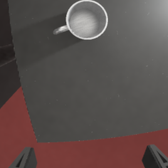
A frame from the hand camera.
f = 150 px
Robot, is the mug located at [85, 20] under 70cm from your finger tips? yes
